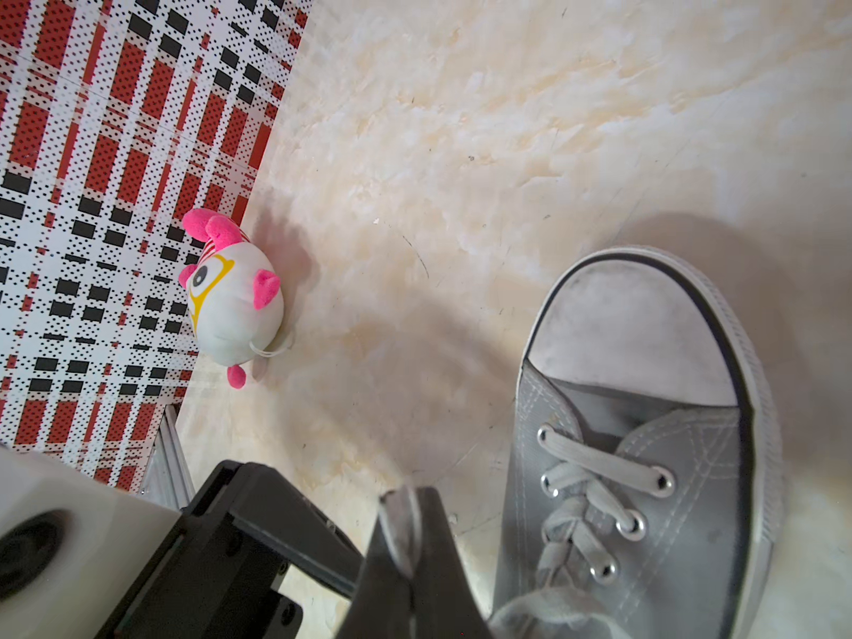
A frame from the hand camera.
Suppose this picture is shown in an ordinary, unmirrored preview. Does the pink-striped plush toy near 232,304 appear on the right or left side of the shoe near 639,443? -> Left.
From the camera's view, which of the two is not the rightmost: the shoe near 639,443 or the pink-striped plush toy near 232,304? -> The pink-striped plush toy.
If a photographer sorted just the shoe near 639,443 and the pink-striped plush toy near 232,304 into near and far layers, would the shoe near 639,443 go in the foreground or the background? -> The foreground.
